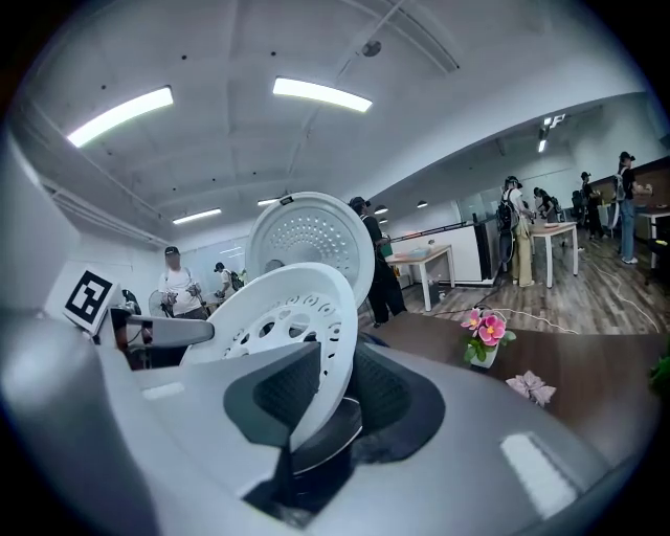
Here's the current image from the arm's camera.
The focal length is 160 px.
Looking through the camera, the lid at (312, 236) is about 29 centimeters away.
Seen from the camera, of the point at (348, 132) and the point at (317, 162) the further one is the point at (317, 162).
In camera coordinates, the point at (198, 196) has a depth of 343 centimeters.
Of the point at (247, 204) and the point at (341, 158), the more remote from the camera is the point at (247, 204).
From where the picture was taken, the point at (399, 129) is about 226 centimeters away.
